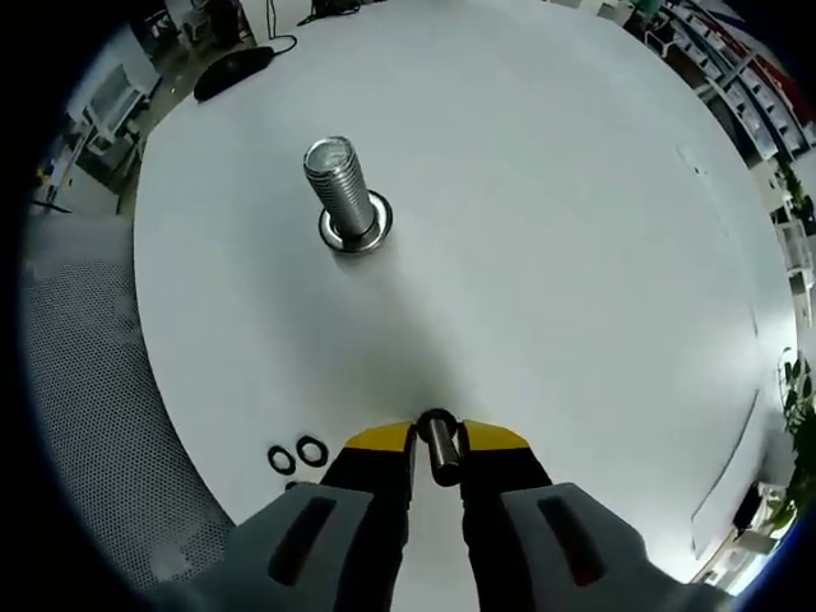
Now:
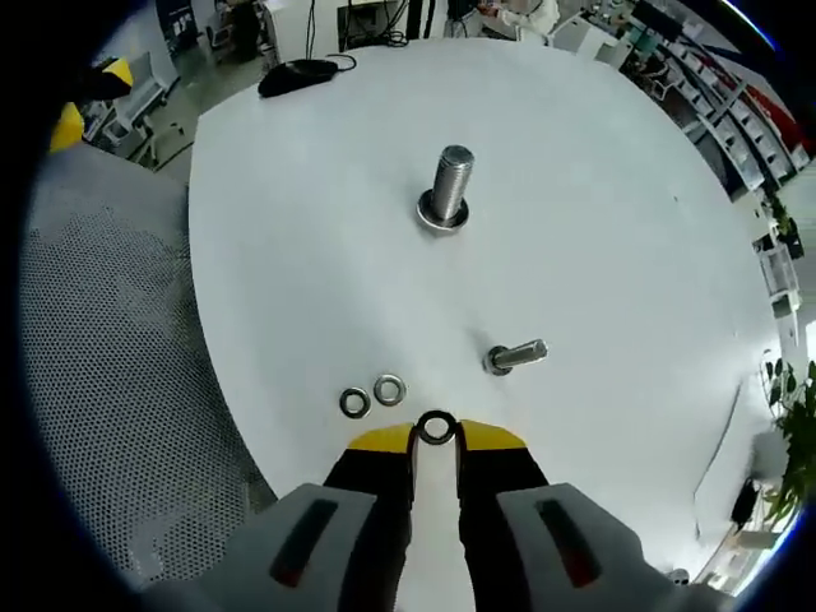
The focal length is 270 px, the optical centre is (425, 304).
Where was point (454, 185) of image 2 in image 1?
[347, 195]
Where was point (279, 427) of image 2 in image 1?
[230, 470]
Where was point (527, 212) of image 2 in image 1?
[491, 201]
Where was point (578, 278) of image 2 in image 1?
[563, 292]
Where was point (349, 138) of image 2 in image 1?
[273, 136]
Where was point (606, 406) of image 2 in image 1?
[589, 453]
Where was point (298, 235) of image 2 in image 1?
[218, 269]
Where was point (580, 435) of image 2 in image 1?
hidden
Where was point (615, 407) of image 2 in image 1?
[601, 452]
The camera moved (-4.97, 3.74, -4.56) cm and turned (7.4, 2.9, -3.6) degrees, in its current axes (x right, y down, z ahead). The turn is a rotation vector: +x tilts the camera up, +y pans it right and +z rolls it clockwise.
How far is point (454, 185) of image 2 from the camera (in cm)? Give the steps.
Match in image 1: (347, 195)
Lens distortion: too large to triangulate
Depth ≈ 14.4 cm
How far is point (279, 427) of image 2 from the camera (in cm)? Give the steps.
Match in image 1: (230, 470)
Lens distortion: too large to triangulate
Depth ≈ 14.3 cm
